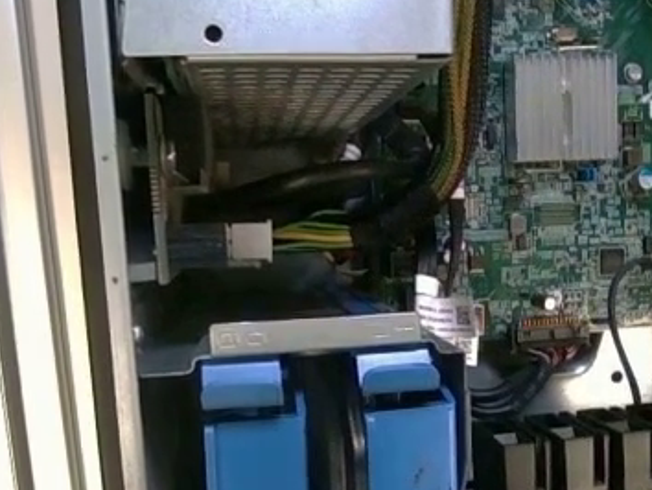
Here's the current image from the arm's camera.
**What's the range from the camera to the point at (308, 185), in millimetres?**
203

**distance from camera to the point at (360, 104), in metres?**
0.194

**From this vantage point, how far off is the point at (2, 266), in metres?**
0.295

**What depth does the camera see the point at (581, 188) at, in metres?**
0.294

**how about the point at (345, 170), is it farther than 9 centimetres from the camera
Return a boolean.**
True

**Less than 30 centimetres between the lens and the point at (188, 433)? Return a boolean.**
True

